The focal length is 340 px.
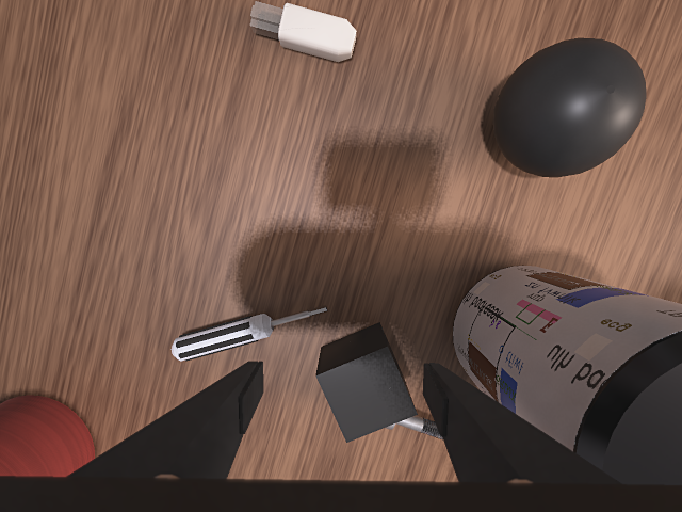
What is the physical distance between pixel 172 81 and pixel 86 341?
0.153 m

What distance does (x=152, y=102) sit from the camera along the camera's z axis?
18.3 cm

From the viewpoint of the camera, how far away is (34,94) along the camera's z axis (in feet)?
0.600

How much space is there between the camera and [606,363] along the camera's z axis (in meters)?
0.091

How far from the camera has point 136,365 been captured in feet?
0.654

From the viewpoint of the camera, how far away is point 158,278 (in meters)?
0.193

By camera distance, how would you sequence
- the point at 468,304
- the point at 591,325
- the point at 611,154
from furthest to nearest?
the point at 468,304 → the point at 611,154 → the point at 591,325

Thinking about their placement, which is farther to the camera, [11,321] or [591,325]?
[11,321]

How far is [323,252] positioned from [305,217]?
0.071 ft

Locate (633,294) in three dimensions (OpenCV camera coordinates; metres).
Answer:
(0.098, 0.013, 0.115)

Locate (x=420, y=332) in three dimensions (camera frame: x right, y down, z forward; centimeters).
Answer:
(4.5, 4.3, 19.5)

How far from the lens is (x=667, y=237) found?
0.615 feet

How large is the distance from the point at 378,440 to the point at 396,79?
0.202 m

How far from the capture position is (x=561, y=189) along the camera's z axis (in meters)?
0.185

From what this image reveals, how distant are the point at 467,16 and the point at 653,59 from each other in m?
0.099

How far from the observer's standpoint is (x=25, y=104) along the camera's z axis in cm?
18.3

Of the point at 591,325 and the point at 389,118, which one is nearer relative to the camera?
the point at 591,325
